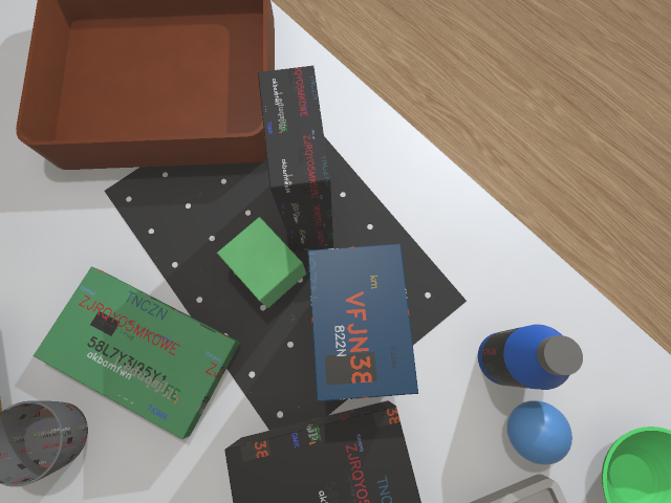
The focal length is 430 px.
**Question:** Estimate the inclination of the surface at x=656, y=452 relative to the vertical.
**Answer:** approximately 37 degrees

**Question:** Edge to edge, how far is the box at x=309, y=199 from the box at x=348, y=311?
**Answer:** approximately 1.9 inches

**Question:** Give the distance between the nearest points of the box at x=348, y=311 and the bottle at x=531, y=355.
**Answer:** approximately 3.8 inches

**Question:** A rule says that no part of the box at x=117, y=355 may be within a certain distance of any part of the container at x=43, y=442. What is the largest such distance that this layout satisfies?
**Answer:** approximately 1.0 inches

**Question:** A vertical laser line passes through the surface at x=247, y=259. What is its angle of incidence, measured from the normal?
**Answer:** approximately 0 degrees

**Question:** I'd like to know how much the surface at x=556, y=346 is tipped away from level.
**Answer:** approximately 0 degrees

